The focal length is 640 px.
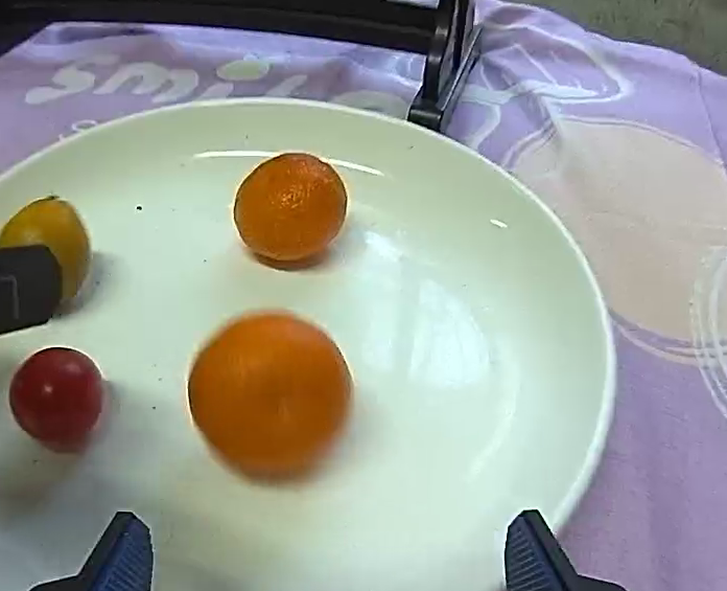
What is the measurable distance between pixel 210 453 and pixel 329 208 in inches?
4.02

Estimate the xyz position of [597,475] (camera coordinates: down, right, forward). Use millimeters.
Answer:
(59, 79, 200)

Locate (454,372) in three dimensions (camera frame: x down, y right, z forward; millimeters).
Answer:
(27, 32, 221)

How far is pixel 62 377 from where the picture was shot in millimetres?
177

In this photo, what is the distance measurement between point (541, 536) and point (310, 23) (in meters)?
0.340

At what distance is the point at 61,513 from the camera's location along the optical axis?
172 mm

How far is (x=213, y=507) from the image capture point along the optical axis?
0.180 metres

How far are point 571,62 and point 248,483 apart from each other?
357 mm

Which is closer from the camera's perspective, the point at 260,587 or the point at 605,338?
the point at 260,587

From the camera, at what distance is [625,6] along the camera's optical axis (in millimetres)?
854

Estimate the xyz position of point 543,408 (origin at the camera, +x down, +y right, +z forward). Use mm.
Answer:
(35, 58, 199)

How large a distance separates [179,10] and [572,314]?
0.324 m

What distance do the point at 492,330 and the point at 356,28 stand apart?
0.219 m

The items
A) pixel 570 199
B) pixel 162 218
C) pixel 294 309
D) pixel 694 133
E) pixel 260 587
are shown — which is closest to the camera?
pixel 260 587

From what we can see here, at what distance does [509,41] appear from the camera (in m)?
0.427

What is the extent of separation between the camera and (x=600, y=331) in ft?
0.662

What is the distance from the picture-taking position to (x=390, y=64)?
39.0 cm

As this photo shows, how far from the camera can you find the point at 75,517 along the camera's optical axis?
0.564 feet

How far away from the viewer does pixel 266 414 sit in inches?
6.69

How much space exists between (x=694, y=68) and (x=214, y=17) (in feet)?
1.110

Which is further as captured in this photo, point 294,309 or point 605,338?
point 294,309

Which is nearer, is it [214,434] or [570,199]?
[214,434]

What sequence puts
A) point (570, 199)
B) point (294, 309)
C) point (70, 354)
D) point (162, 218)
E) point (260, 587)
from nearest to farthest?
point (260, 587)
point (70, 354)
point (294, 309)
point (162, 218)
point (570, 199)
